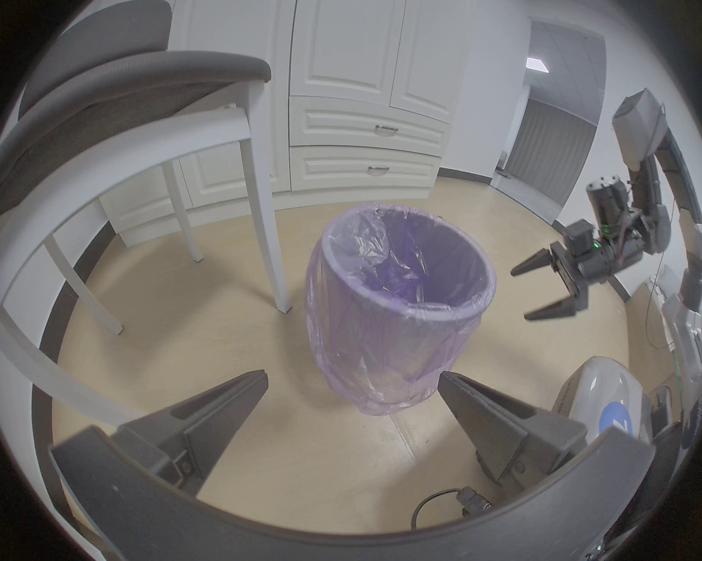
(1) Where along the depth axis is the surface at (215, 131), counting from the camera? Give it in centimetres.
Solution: 13.1 cm or so.
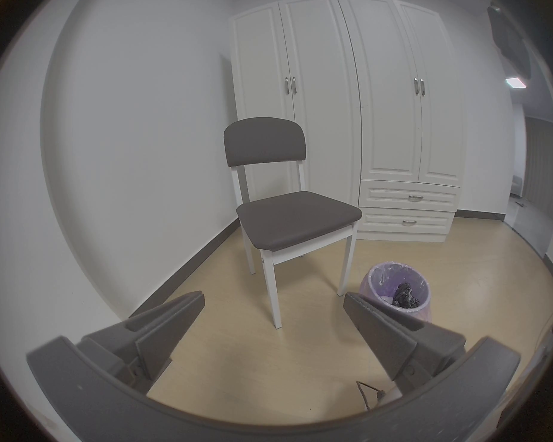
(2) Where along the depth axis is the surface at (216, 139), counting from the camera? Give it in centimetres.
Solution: 105.5 cm or so.
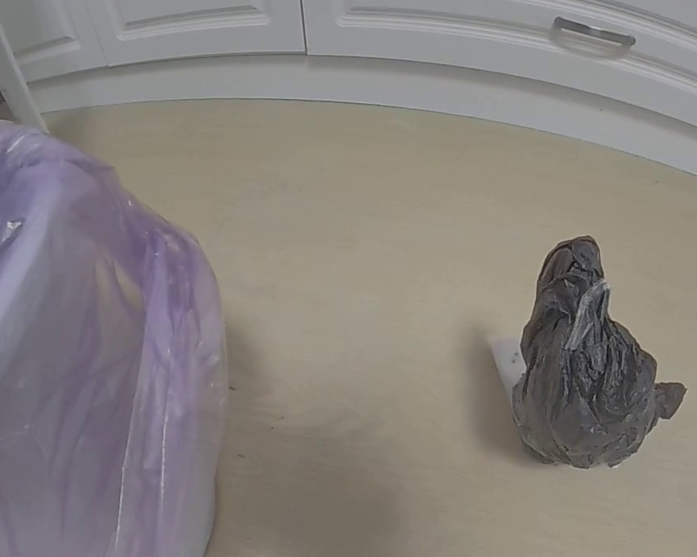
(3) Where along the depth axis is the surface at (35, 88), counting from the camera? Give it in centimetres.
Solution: 78.3 cm or so.
